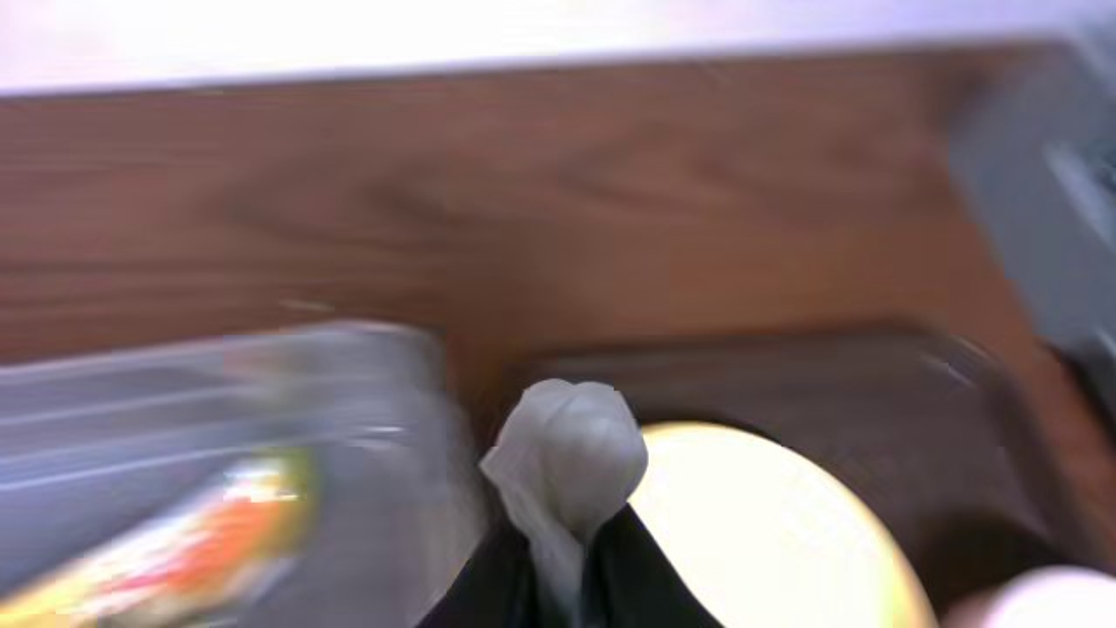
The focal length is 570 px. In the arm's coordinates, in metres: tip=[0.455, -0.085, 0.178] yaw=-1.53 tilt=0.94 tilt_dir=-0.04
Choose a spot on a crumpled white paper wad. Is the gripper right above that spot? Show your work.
Crumpled white paper wad: pixel (567, 457)
Going straight down, the gripper lands at: (556, 515)
Offset right in the image ~ -0.002 m
Offset up in the image ~ 0.004 m
Image right, in the arm's axes = (cos(yaw), sin(yaw)) = (cos(-1.53), sin(-1.53)) = (0.041, -0.999)
Image up, in the arm's axes = (-sin(yaw), cos(yaw)) = (0.999, 0.041)
Move = offset right * image right + offset up * image up = -0.002 * (0.041, -0.999) + 0.004 * (0.999, 0.041) = (0.004, 0.002) m
New position = tip + move = (0.455, -0.085) + (0.004, 0.002) = (0.459, -0.083) m
Length of the move = sqrt(0.004**2 + 0.002**2) = 0.004 m
Lined up (within 0.02 m)? 0.004 < 0.02, so yes
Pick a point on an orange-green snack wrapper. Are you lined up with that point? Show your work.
Orange-green snack wrapper: pixel (199, 534)
Going straight down, the gripper lands at: (556, 515)
Offset right in the image ~ -0.137 m
Offset up in the image ~ 0.013 m (measured parallel to the ground, though from here the point appears below the landing spot)
Image right, in the arm's axes = (cos(yaw), sin(yaw)) = (cos(-1.53), sin(-1.53)) = (0.041, -0.999)
Image up, in the arm's axes = (-sin(yaw), cos(yaw)) = (0.999, 0.041)
Move = offset right * image right + offset up * image up = -0.137 * (0.041, -0.999) + 0.013 * (0.999, 0.041) = (0.007, 0.137) m
New position = tip + move = (0.455, -0.085) + (0.007, 0.137) = (0.462, 0.052) m
Length of the move = sqrt(0.007**2 + 0.137**2) = 0.137 m
Lined up (within 0.02 m)? 0.137 >= 0.02, so no
